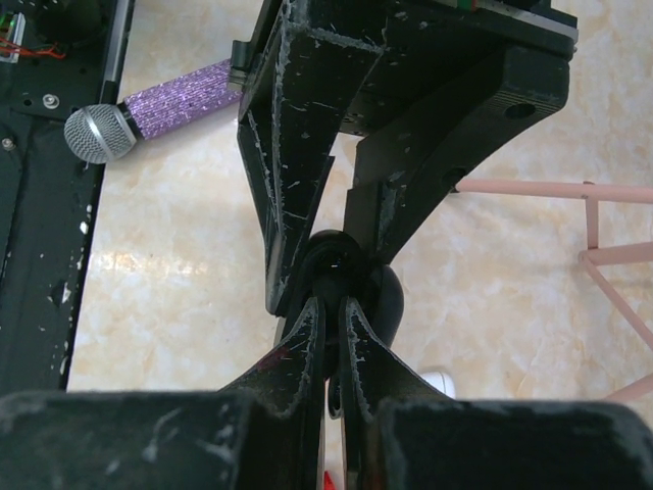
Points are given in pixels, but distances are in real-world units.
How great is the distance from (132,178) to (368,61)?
389 mm

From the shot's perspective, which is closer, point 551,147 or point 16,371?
point 16,371

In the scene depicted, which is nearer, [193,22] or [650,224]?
[193,22]

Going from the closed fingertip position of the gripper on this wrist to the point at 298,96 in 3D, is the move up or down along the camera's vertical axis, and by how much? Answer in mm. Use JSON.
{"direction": "up", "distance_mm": 58}

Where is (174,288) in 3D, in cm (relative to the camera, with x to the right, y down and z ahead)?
(-14.4, 4.1, 42.8)

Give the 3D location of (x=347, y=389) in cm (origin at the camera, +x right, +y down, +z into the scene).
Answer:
(0.4, 2.6, 8.0)

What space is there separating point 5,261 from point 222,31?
303 mm

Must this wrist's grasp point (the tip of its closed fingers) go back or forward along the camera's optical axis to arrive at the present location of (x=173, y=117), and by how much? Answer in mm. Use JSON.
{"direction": "forward", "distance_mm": 266}

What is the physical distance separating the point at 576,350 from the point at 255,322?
367 millimetres

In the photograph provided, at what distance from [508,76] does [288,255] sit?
88mm

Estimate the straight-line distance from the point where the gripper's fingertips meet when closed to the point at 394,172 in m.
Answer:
0.051

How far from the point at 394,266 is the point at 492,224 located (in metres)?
0.128

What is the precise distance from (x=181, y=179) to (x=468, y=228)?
309 millimetres

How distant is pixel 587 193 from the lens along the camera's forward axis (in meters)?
0.356

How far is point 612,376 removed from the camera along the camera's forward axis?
1.636 feet

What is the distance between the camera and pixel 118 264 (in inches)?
16.60

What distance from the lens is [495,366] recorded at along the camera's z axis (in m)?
0.474

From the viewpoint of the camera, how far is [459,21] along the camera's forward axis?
0.099 metres

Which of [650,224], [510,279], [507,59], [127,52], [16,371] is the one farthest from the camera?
[650,224]

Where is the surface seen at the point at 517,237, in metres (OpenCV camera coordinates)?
(0.220, -0.009, 0.497)

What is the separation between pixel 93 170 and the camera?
1.400 ft

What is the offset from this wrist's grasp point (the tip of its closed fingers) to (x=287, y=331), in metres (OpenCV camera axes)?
(-0.018, 0.012, 0.023)

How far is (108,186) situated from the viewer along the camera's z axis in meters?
0.428

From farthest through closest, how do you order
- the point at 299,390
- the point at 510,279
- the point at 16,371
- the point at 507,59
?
the point at 510,279
the point at 16,371
the point at 507,59
the point at 299,390

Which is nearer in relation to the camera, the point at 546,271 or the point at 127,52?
the point at 127,52

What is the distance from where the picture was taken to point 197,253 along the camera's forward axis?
43.5 centimetres

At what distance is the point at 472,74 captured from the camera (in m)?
0.115
